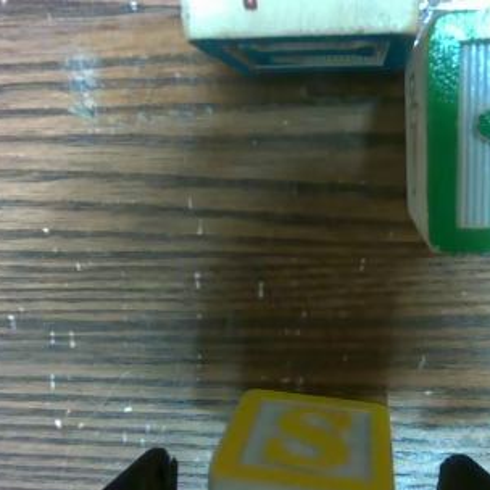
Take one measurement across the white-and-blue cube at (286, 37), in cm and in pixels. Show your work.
Actual size ≈ 2.8 cm
Edges: (186, 37), (415, 37)
Size in pixels = 415 - 186 = 229 px
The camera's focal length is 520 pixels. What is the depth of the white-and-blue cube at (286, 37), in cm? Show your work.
Depth = focal length × actual size / size in pixels = 520 × 2.8 / 229 = 6.4 cm
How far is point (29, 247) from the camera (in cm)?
10.5
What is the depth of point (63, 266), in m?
0.106
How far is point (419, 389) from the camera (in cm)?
10.7
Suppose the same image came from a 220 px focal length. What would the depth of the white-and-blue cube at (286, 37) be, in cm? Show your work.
Depth = focal length × actual size / size in pixels = 220 × 2.8 / 229 = 2.7 cm
